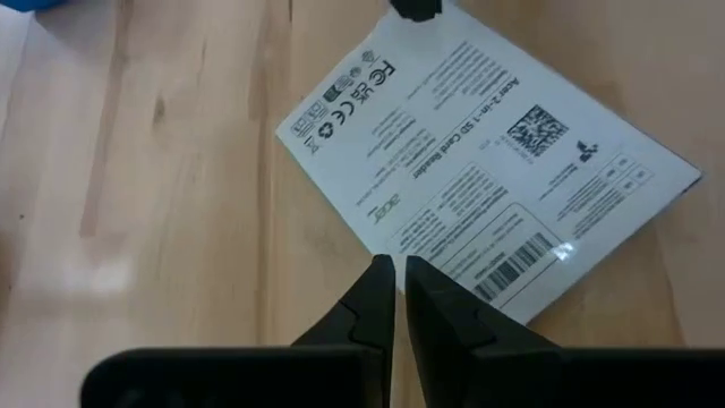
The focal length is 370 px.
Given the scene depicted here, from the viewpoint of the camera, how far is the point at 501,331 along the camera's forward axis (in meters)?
0.06

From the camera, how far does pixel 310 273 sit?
0.495 feet

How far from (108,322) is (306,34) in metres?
0.17

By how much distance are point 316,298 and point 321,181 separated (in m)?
0.05

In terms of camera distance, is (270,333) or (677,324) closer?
(677,324)

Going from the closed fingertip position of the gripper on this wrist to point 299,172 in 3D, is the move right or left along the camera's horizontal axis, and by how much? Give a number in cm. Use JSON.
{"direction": "left", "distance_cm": 4.0}

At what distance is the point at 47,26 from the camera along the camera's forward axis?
0.27 m

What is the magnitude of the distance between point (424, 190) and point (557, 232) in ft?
0.14

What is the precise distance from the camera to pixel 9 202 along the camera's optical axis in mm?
236

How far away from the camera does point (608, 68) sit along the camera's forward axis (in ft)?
0.43

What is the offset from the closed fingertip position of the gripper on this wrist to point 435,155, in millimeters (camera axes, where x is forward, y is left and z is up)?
(14, -13, 37)

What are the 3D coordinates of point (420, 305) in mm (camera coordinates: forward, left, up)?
(83, -13, -22)

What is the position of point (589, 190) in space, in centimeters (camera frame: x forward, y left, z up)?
(10.5, -6.4, 0.5)

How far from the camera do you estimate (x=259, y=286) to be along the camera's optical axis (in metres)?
0.16

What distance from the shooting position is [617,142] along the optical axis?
0.345 ft

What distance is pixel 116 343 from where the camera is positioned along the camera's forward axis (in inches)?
6.93

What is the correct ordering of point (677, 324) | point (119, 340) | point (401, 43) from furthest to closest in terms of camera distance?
point (119, 340)
point (401, 43)
point (677, 324)

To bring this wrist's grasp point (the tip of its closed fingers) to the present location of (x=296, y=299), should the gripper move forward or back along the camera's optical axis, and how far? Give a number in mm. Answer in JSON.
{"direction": "forward", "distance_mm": 40}

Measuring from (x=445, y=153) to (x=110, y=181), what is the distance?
19.2 centimetres

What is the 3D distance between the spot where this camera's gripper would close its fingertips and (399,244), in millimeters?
14

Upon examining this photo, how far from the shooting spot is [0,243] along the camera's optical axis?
228mm

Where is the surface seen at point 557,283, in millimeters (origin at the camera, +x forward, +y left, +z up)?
(102, -54, -21)

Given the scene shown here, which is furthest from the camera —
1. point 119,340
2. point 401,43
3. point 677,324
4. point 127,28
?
point 127,28

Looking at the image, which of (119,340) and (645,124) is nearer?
(645,124)

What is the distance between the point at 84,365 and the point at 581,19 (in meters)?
0.27

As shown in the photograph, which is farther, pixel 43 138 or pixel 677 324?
pixel 43 138

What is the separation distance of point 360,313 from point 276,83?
147 mm
